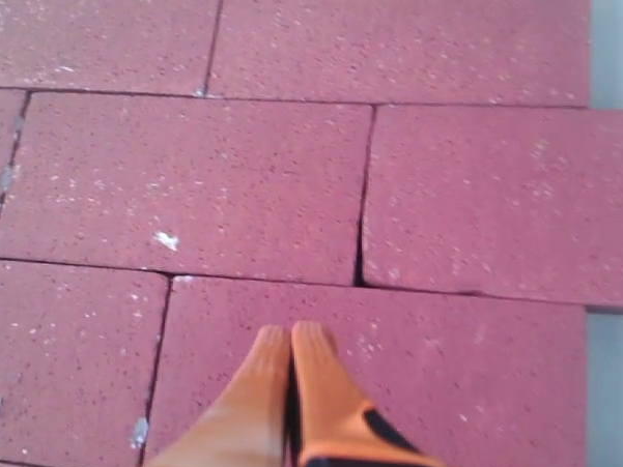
Calculate the tool-frame translation, excluding approach, that aligns the gripper with the red brick near <358, 51>. (in millimetres)
right: 43 / up: 63
how far till the fingertips are even with the red brick near <358, 51>
(in millimetres) Number only.
247
